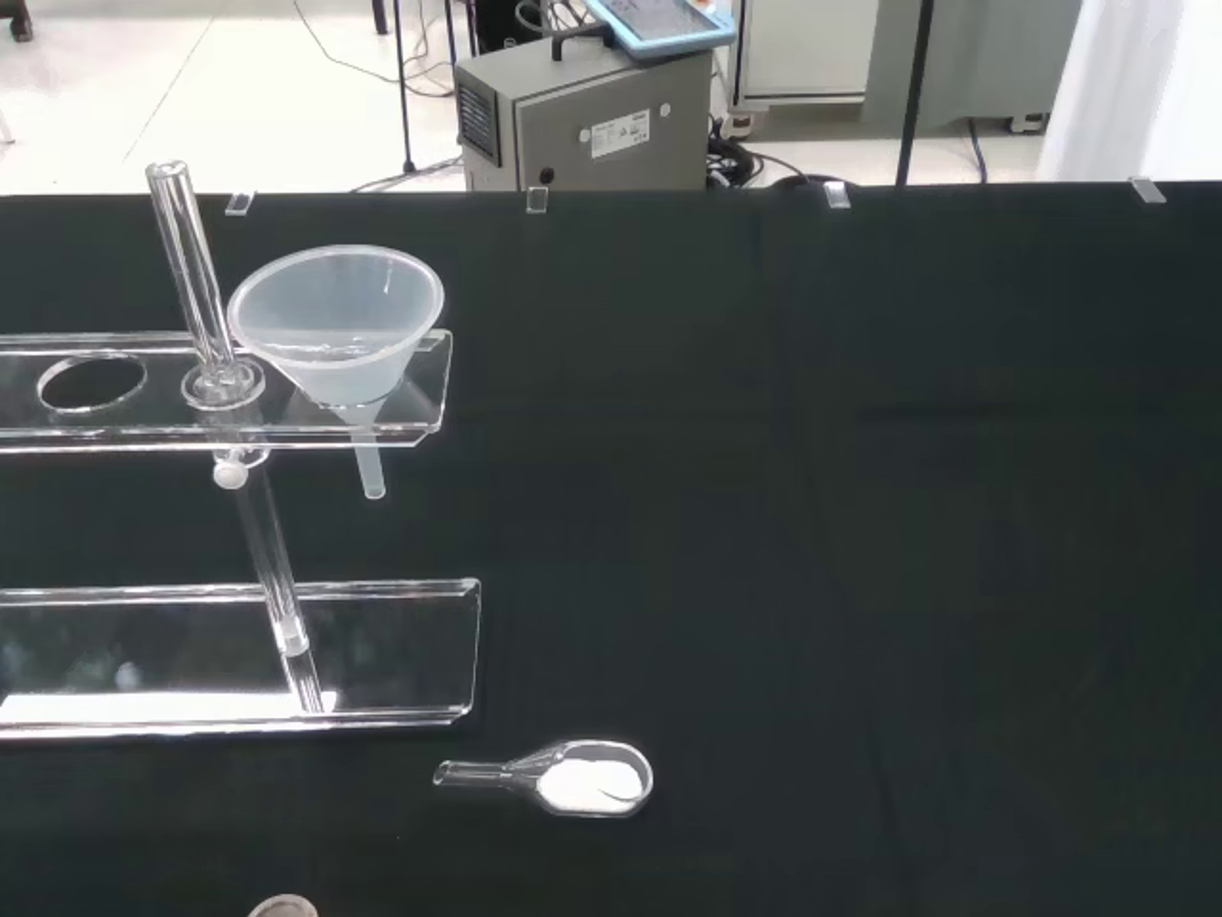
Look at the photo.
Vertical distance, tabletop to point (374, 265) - 22.6 cm
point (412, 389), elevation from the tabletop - 18.8 cm
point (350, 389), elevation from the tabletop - 19.9 cm
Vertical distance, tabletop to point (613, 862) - 0.0 cm
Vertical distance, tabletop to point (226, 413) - 18.4 cm
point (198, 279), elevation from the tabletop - 23.8 cm
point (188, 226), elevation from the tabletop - 26.2 cm
